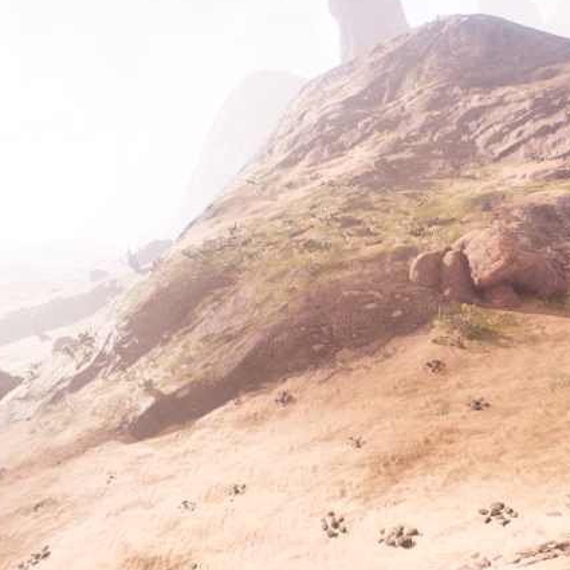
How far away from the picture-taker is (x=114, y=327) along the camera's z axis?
22792mm

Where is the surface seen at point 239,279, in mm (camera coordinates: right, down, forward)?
(-2553, -340, 23039)

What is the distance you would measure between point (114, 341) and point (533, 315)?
62.3ft

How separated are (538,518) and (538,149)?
2997cm

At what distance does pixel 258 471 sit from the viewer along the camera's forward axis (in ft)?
42.5

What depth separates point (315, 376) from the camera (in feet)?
55.7

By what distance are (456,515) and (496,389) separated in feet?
18.2

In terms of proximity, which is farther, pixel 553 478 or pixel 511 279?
pixel 511 279

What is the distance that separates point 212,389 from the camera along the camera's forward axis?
17810mm

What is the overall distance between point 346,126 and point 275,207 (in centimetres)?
1669

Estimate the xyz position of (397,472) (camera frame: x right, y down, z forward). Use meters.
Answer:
(2.75, 4.66, 11.37)

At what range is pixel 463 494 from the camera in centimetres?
1002

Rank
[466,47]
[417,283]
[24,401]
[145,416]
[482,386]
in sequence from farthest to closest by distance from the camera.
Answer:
[466,47]
[24,401]
[417,283]
[145,416]
[482,386]

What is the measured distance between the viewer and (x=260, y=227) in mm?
28253

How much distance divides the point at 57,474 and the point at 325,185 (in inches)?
997

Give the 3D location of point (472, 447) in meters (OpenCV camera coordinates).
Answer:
(4.64, 4.03, 11.56)

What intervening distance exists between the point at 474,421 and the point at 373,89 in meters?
44.0

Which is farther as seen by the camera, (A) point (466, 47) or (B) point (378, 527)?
(A) point (466, 47)

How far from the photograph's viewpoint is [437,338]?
17.2 meters

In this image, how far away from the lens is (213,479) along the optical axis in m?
13.1

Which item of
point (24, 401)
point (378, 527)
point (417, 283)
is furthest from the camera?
point (24, 401)

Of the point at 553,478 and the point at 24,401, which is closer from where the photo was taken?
the point at 553,478

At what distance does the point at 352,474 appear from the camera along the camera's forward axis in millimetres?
11750
